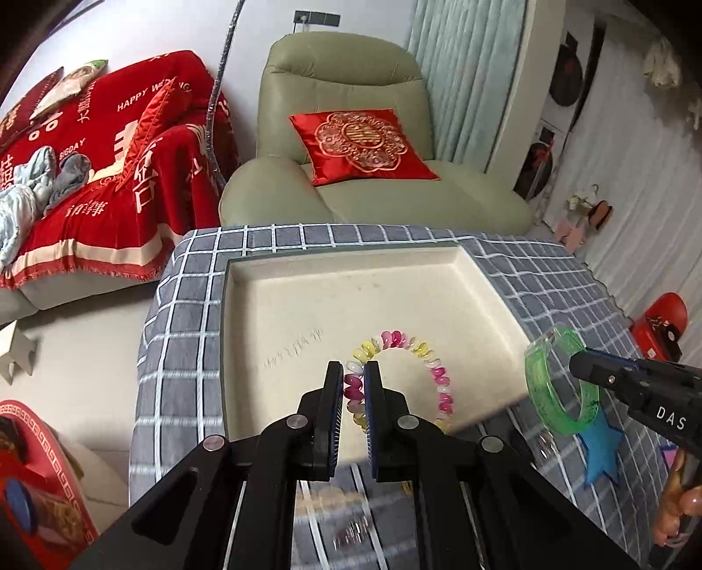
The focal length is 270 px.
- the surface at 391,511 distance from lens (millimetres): 151
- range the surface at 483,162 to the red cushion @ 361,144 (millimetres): 640
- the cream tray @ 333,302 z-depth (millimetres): 276
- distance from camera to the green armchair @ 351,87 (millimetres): 862
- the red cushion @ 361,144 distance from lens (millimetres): 751
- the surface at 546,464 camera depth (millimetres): 175
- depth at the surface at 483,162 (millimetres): 1019
